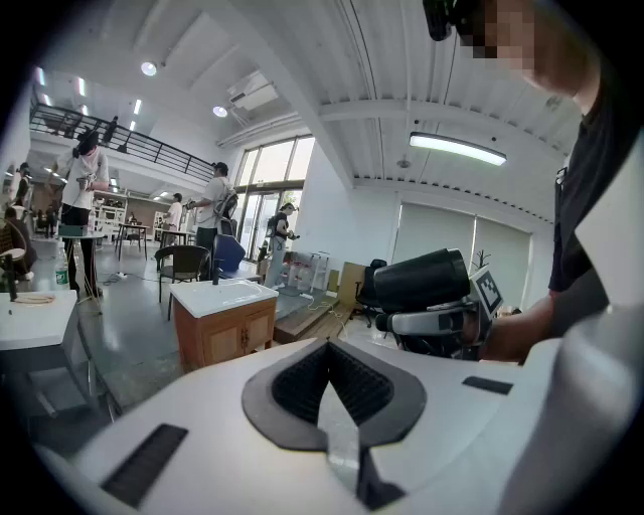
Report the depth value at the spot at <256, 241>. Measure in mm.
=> approximately 4596 mm
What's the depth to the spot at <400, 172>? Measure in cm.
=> approximately 249.6 cm
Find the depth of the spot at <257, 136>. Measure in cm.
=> approximately 440.1 cm
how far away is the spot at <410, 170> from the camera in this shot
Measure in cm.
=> approximately 233.6 cm
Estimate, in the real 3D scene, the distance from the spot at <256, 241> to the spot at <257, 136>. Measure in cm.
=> approximately 394.6 cm
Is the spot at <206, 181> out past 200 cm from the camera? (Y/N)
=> Y
